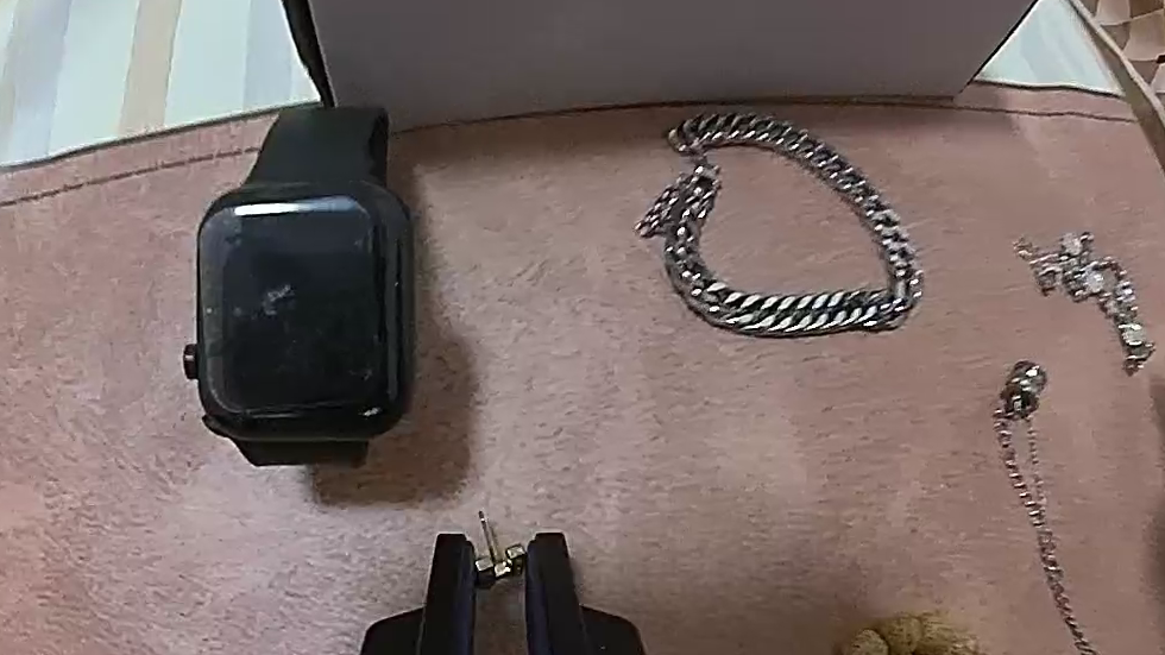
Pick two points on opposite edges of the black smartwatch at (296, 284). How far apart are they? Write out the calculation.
True size: about 3.3 cm
Edge pixels: (195, 284), (415, 284)
Apparent size = 415 - 195 = 220 px
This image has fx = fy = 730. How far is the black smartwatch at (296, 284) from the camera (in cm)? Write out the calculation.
Depth = focal length * true size / apparent size = 730 * 3.3 / 220 = 10.9 cm
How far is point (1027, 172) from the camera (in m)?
0.170
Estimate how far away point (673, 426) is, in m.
0.145
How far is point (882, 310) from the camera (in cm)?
15.3
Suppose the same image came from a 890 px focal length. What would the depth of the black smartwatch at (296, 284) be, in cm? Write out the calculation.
Depth = focal length * true size / apparent size = 890 * 3.3 / 220 = 13.3 cm
